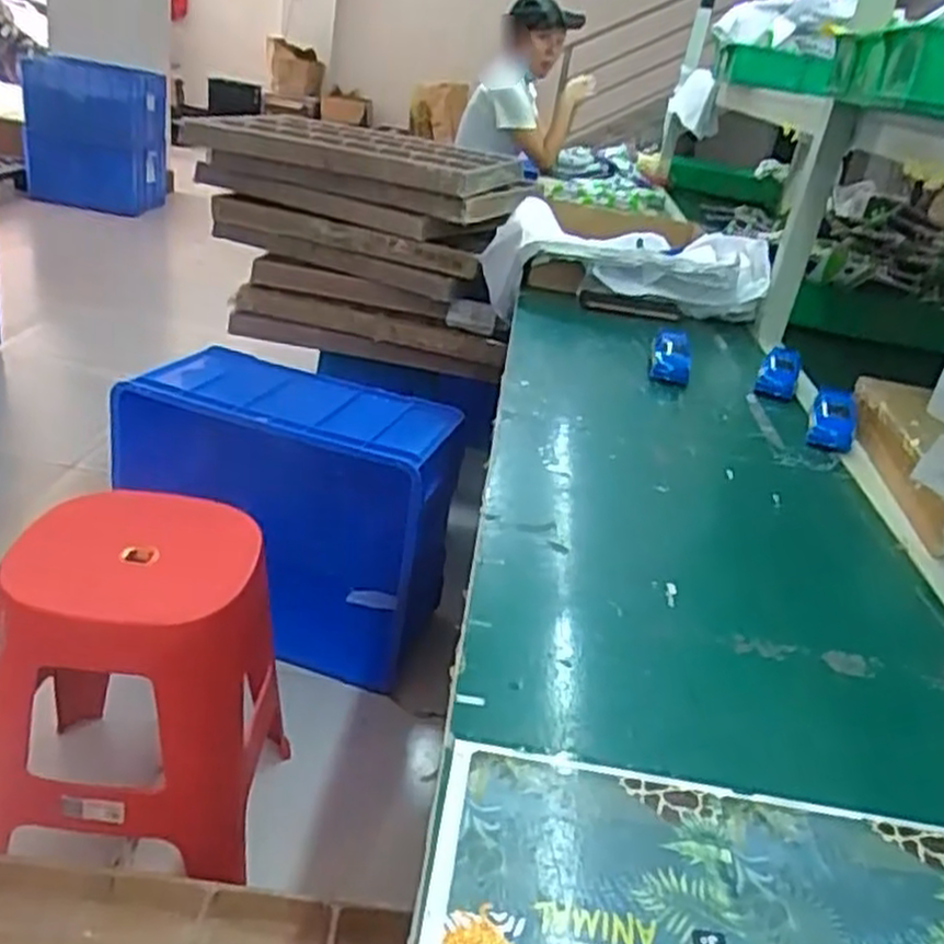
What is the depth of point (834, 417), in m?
0.999
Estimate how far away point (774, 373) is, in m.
1.141
